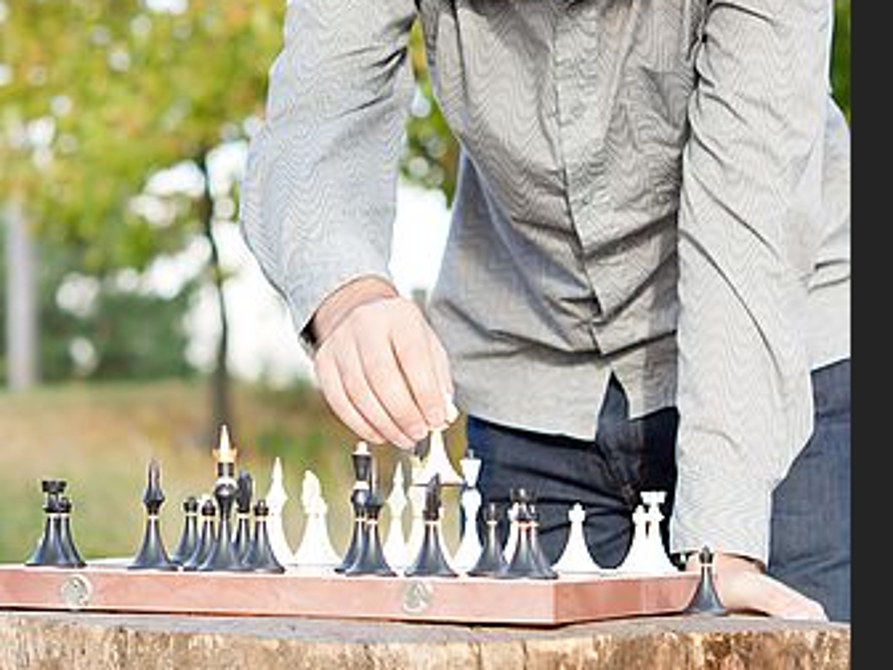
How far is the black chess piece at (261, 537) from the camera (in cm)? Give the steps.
Endpoints: (263, 499), (263, 573)
True size: about 7.5 cm
Size in the image = 573 - 499 = 74 px
Focal length: about 2830 px
Distance from the camera = focal length * true size / size in the image = 2830 * 7.5 / 74 = 286.8 cm
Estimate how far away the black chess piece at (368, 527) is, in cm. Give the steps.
Endpoints: (370, 488), (368, 576)
True size: about 8.7 cm
Size in the image = sqrt((370 - 368)^2 + (576 - 488)^2) = 88 px
Distance from the camera = focal length * true size / size in the image = 2830 * 8.7 / 88 = 279.8 cm
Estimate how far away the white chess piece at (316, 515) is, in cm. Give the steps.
Endpoints: (311, 471), (310, 569)
True size: about 10.7 cm
Size in the image = sqrt((311 - 310)^2 + (569 - 471)^2) = 98 px
Distance from the camera = focal length * true size / size in the image = 2830 * 10.7 / 98 = 309.0 cm
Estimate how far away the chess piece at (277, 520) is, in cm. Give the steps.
Endpoints: (275, 459), (286, 568)
True size: about 11.6 cm
Size in the image = sqrt((286 - 275)^2 + (568 - 459)^2) = 110 px
Distance from the camera = focal length * true size / size in the image = 2830 * 11.6 / 110 = 298.4 cm
